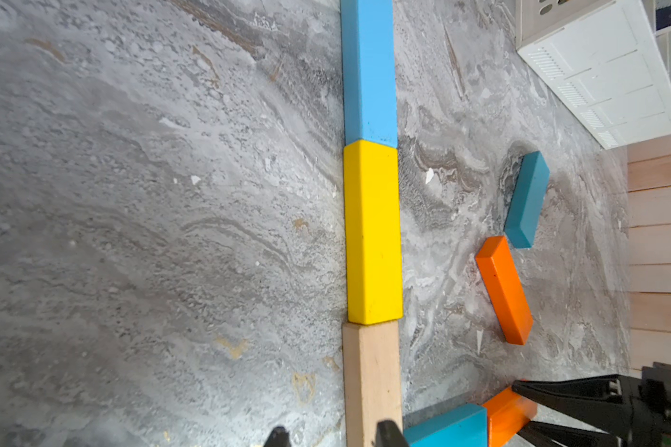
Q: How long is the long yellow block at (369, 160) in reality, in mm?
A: 89mm
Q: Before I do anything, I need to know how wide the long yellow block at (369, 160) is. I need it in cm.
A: 3.1cm
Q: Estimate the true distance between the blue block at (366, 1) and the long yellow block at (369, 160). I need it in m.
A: 0.080m
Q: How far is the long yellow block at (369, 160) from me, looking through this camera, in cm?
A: 16.7cm
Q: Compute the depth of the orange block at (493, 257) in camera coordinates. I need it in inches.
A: 9.7in
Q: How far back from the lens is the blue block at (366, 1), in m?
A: 0.171m
